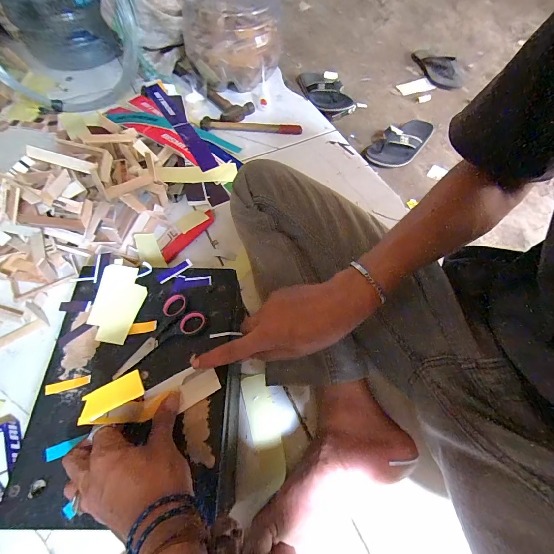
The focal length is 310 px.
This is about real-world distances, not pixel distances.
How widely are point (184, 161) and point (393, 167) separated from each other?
55.9cm

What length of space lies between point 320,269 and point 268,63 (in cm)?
60.5

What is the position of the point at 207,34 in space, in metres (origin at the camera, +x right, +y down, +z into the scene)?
(-0.157, -0.551, 0.713)

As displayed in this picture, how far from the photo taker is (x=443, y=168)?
0.90 m

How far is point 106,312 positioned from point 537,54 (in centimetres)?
49.1

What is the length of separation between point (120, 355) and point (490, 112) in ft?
1.50

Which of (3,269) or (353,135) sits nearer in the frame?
(3,269)

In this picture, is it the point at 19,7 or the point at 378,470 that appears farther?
the point at 19,7

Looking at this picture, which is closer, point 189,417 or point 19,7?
point 189,417

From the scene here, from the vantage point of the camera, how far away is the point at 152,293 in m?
0.40

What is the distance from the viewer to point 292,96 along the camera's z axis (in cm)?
81.2

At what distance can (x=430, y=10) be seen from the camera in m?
1.39

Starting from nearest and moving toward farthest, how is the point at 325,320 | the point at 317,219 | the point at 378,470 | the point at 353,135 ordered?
the point at 325,320, the point at 378,470, the point at 317,219, the point at 353,135

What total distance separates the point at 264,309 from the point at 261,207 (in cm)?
20.9

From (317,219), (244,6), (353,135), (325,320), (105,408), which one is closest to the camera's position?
(105,408)

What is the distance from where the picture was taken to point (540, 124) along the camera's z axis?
0.28 m

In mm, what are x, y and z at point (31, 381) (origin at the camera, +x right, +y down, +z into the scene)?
(-366, 155, 467)

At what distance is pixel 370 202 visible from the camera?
0.64 m

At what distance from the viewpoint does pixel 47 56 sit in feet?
2.58

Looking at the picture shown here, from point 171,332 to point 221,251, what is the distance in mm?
241

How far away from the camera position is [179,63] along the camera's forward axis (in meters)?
0.81

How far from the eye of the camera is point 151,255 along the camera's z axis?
54.6 cm

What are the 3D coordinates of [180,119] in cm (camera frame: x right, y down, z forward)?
(-21.8, -35.4, 70.7)
